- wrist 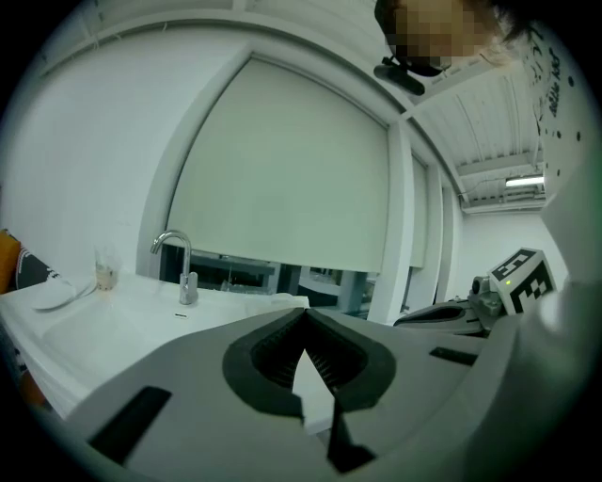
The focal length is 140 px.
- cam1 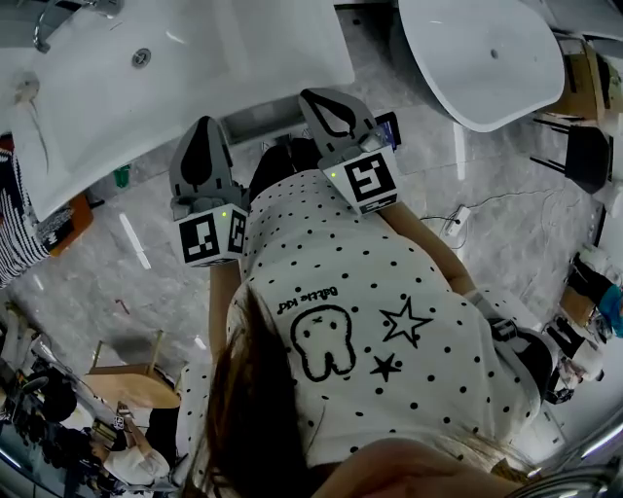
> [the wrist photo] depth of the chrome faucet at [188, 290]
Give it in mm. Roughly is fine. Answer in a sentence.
The camera sees the chrome faucet at [188, 290] at a depth of 378 millimeters.
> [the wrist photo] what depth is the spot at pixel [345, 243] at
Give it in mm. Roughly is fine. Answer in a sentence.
From where the picture was taken, the spot at pixel [345, 243] is about 973 millimeters away.
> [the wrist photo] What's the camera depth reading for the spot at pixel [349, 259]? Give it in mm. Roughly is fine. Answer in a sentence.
The range from the camera to the spot at pixel [349, 259] is 991 millimeters.
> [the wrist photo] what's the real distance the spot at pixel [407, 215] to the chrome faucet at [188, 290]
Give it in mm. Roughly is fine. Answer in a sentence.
A string stretched from the spot at pixel [407, 215] to the chrome faucet at [188, 290] would measure 1517 millimeters.
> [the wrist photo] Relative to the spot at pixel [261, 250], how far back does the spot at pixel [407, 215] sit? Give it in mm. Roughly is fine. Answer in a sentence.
Compared with the spot at pixel [261, 250], the spot at pixel [407, 215] is farther from the lens by 315 millimeters.
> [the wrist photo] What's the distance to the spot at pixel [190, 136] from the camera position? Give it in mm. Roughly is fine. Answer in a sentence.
The camera depth at the spot at pixel [190, 136] is 541 millimeters.
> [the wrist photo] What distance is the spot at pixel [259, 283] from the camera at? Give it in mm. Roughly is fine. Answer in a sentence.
Looking through the camera, the spot at pixel [259, 283] is about 1304 millimeters away.
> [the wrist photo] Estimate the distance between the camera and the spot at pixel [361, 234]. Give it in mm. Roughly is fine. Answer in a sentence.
The camera is separated from the spot at pixel [361, 234] by 1034 millimeters.
